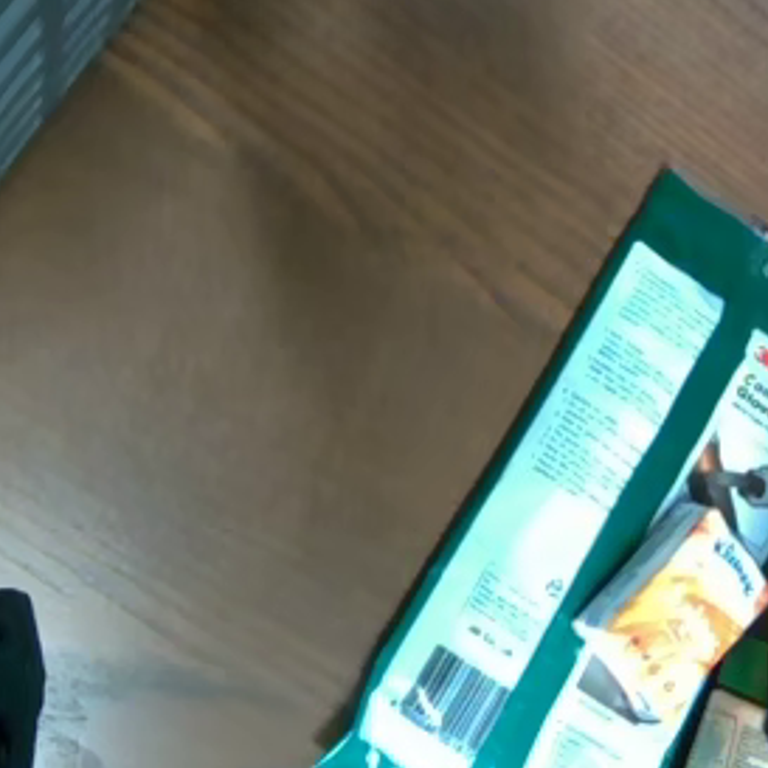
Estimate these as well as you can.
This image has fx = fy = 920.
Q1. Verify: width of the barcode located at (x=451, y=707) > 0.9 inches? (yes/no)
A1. yes

